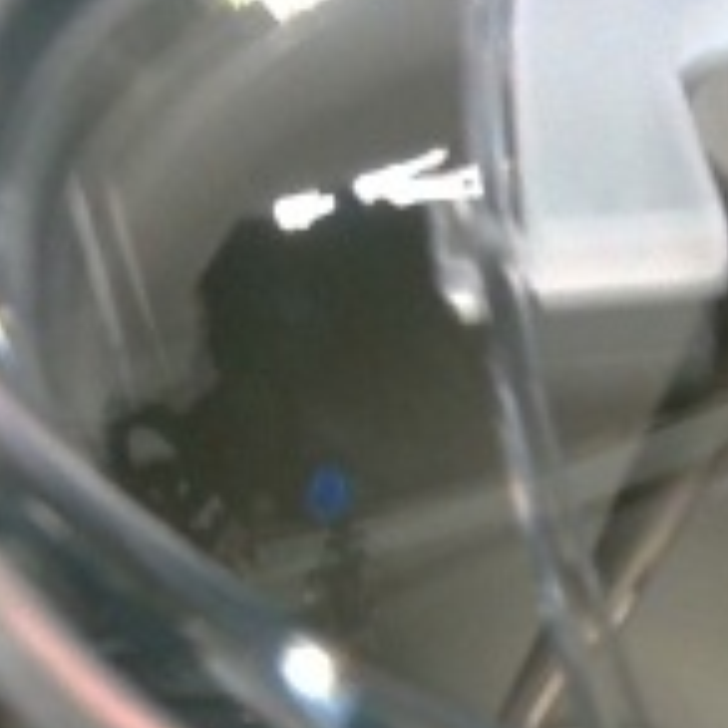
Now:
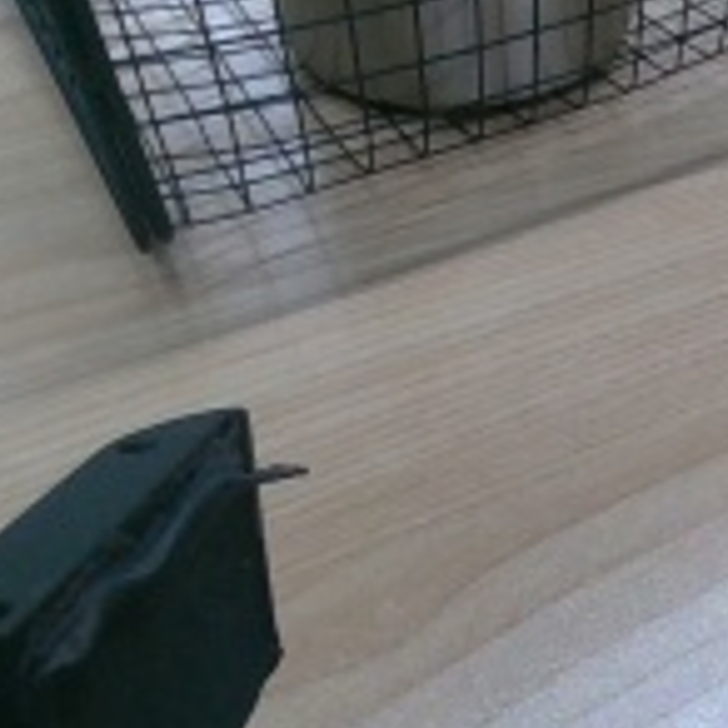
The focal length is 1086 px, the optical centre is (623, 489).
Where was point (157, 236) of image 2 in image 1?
out of view
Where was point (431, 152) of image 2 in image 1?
out of view
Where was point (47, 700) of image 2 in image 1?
on the gripper
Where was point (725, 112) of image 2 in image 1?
out of view
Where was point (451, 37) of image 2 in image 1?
out of view
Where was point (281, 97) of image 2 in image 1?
out of view
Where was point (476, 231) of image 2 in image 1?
out of view
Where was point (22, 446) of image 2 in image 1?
out of view
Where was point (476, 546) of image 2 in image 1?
out of view
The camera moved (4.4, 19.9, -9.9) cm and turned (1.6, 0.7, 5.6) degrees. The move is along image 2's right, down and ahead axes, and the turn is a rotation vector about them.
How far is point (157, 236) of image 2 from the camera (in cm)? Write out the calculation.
In image 1: out of view, so can't triangulate
Estimated depth ≈ 22.3 cm
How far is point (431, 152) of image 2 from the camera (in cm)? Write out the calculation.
In image 1: out of view, so can't triangulate
Estimated depth ≈ 24.4 cm
